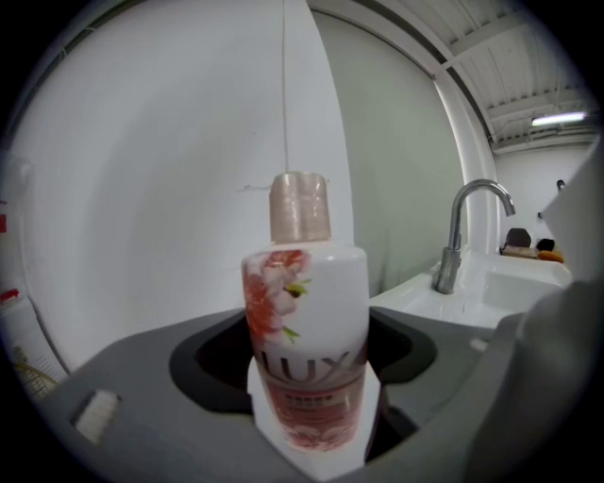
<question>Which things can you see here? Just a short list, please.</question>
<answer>Bottle, tap, sink, ceiling light</answer>
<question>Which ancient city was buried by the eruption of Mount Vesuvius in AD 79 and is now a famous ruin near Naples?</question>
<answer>Pompeii</answer>
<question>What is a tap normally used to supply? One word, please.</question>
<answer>Water</answer>
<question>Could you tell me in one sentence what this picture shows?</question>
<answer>A white and pink LUX bottle with a floral design stands in front of the gripper, with a white sink and a curved metal tap off to the right.</answer>
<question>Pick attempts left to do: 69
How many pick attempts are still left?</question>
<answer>69 attempts</answer>
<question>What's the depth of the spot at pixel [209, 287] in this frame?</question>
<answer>0.142 metres from the camera.</answer>
